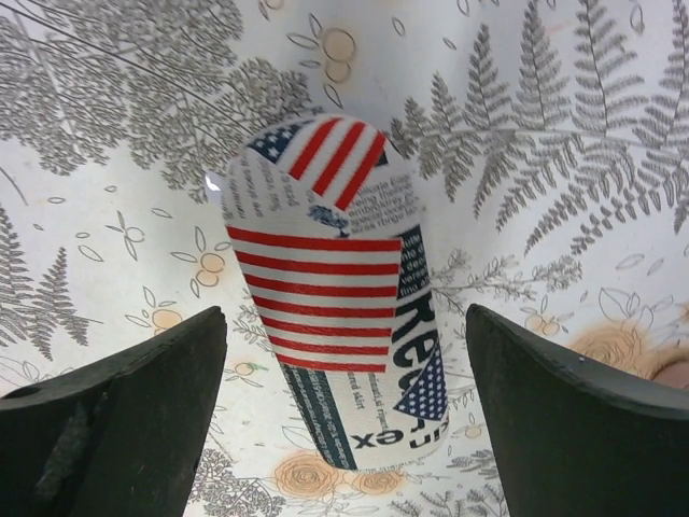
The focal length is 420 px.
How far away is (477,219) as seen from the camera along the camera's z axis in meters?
0.173

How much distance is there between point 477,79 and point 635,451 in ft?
0.414

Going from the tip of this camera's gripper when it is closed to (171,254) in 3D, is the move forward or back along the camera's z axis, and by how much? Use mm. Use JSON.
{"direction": "forward", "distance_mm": 22}

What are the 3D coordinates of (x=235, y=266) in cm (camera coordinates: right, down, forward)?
(-4.7, 0.1, 17.6)

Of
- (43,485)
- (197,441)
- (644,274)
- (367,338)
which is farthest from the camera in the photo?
(644,274)

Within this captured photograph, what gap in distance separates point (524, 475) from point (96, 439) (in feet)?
0.304

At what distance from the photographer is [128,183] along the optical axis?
156 millimetres

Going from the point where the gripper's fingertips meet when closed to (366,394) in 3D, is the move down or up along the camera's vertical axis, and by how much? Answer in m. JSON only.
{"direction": "down", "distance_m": 0.030}

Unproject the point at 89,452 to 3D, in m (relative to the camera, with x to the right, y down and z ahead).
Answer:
(-0.044, 0.033, 0.072)

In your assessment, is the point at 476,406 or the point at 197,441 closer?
the point at 197,441

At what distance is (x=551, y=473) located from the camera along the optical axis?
0.087m

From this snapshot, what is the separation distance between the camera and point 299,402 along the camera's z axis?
0.167 meters

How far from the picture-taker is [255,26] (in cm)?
13.5

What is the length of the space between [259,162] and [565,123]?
0.115 metres

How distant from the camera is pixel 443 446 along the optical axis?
240mm

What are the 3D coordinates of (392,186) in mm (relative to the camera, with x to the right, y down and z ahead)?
(13, -23, 128)

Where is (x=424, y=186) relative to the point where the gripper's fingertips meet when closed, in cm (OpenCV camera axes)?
(3.1, -4.9, 1.6)

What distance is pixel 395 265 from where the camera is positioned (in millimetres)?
136

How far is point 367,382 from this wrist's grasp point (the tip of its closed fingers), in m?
0.028

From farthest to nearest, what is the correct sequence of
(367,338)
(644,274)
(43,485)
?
(644,274) → (367,338) → (43,485)

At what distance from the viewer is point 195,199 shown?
16.1cm

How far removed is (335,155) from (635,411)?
3.69 inches

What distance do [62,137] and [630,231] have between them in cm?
22.7

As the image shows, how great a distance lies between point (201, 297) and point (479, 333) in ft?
0.379

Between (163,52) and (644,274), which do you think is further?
(644,274)

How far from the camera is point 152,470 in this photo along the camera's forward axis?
9.3 centimetres
